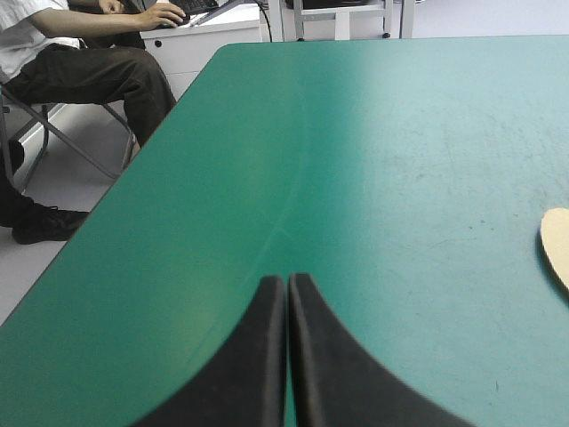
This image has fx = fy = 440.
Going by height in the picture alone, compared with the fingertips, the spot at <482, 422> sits lower.
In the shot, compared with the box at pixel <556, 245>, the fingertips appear lower.
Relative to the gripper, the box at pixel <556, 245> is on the right.
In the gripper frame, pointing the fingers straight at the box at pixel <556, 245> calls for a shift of 215 mm to the right and 90 mm down.
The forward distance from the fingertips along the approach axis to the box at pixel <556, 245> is 207 mm.
